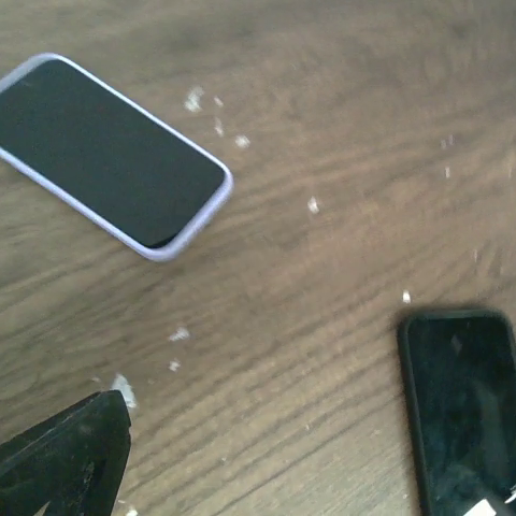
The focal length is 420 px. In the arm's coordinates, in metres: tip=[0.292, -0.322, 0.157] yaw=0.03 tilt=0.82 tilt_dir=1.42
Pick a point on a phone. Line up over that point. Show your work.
Phone: at (54, 120)
Spot straight below the gripper: (273, 420)
Offset right in the picture ≈ -0.140 m
Offset up in the picture ≈ 0.171 m
Picture right, in the arm's axes = (cos(yaw), sin(yaw)) = (cos(0.03), sin(0.03)) = (1.000, 0.030)
Picture up, in the arm's axes = (-sin(yaw), cos(yaw)) = (-0.030, 1.000)
Move = offset right × picture right + offset up × picture up = -0.140 × (1.000, 0.030) + 0.171 × (-0.030, 1.000) = (-0.145, 0.167) m
New position = tip + move = (0.292, -0.322) + (-0.145, 0.167) = (0.147, -0.155) m
Length of the move = √((-0.145)² + 0.167²) = 0.221 m
Lined up before moving (within 0.02 m)? 0.221 ≥ 0.02, so no
